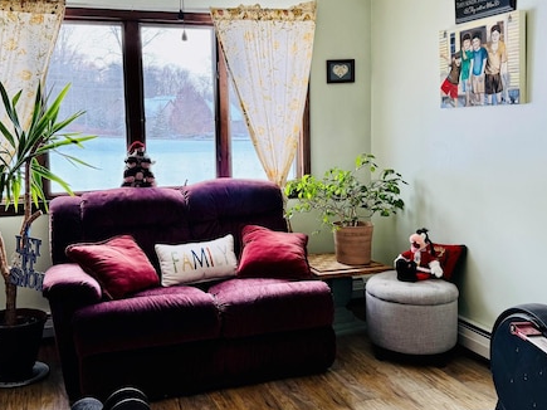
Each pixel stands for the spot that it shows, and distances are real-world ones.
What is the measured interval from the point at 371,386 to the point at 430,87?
1900mm

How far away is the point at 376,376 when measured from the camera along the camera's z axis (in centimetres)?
319

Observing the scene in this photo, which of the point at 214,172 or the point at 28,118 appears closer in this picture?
the point at 28,118

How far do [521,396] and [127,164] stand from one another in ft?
8.26

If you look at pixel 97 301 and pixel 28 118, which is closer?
pixel 97 301

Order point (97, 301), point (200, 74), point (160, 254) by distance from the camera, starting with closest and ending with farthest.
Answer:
point (97, 301)
point (160, 254)
point (200, 74)

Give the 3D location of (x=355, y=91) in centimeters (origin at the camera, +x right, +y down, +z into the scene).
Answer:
(63, -88, 428)

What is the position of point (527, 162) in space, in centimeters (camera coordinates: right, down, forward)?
(132, -23, 299)

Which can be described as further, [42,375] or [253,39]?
[253,39]

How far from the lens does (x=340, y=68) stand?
419 centimetres

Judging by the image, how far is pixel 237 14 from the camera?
3793 millimetres

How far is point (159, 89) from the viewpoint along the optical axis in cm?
376

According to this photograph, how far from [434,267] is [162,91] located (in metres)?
2.12

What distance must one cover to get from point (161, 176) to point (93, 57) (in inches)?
37.1

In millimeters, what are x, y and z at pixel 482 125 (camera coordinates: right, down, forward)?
(1189, -463, 3252)

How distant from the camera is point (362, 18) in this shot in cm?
422

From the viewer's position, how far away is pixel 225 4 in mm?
3821

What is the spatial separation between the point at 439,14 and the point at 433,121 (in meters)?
0.67

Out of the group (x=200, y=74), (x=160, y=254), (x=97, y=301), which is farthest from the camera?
(x=200, y=74)

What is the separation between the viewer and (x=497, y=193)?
3219mm

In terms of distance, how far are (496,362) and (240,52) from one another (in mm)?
2487

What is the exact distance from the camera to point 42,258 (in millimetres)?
3520

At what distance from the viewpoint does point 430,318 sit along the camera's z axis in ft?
10.6
